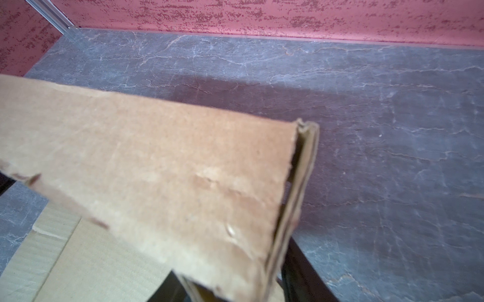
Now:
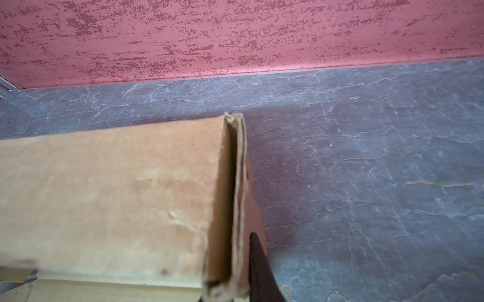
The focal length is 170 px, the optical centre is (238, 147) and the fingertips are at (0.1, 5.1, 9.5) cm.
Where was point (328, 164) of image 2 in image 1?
[371, 155]
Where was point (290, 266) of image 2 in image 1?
[309, 241]
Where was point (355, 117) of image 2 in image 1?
[419, 109]
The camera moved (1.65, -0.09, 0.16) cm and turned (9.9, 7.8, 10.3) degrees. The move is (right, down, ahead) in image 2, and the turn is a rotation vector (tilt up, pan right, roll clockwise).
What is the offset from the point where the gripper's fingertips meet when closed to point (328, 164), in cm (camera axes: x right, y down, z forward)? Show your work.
Same point in image 1: (371, 155)
Lens distortion: small
With the camera's turn undone = (371, 155) rotated by (-9.9, -7.8, -10.3) degrees = (340, 162)
Disparity in x = 340 - 328 = 12 px
Pixels from centre = 340 - 238 = 102 px
Depth = (focal length * move right - pixels from centre * move ahead) / disparity = (170 * 1.65 - 102 * 0.16) / 12 = (280.5 - 16.32) / 12 = 264.18 / 12 = 22.0 cm
Right of the camera: about 11.6 cm
Down from the camera: about 2.0 cm
From the fingertips = (right, down, depth) - fingertips = (11.6, 2.0, 22.0) - (0.1, 5.1, 9.5) = (11.5, -3.1, 12.5) cm
Would closing now pinch that exact spot? no
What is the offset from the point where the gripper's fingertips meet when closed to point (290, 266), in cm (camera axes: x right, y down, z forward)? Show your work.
Same point in image 1: (309, 241)
Lens distortion: small, but non-square pixels can throw off triangulation
Depth: about 16.7 cm
Right of the camera: about 5.1 cm
Down from the camera: about 10.9 cm
From the fingertips = (right, down, depth) - fingertips = (5.1, 10.9, 16.7) - (0.1, 5.1, 9.5) = (5.0, 5.8, 7.2) cm
Would closing now pinch that exact spot? no
